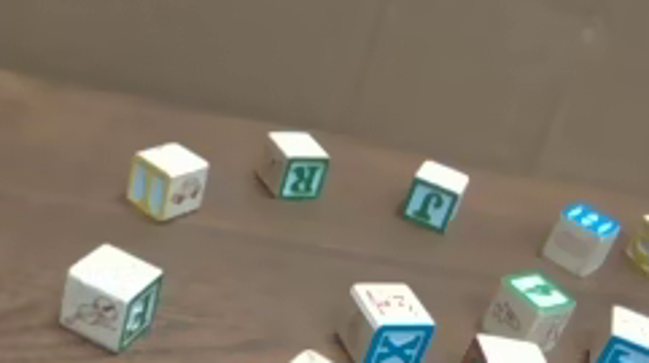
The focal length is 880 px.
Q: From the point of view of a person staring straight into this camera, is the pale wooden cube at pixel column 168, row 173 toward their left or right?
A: Right
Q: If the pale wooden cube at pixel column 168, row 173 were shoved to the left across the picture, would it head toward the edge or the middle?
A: The edge
